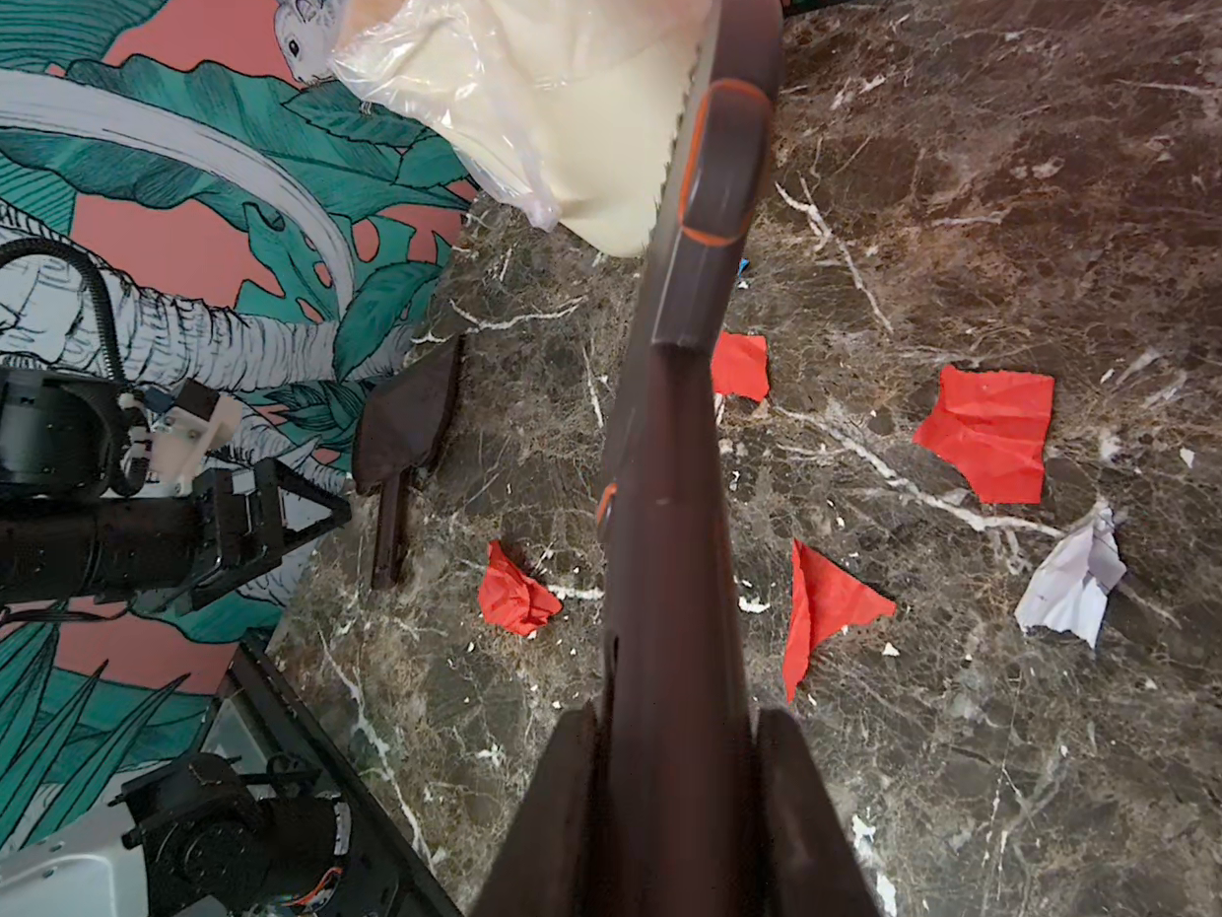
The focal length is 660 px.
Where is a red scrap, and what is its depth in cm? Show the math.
Location: (987, 426)
Edge pixels: (974, 492), (988, 373)
Size in pixels = √((988 − 974)² + (492 − 373)²) = 120 px
Actual size ≈ 6.2 cm
Depth = focal length × actual size / size in pixels = 660 × 6.2 / 120 = 34.1 cm
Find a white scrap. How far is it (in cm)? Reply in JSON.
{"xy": [1066, 599], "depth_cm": 28.6}
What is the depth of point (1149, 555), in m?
0.30
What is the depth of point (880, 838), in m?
0.32
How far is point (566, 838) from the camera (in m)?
0.07
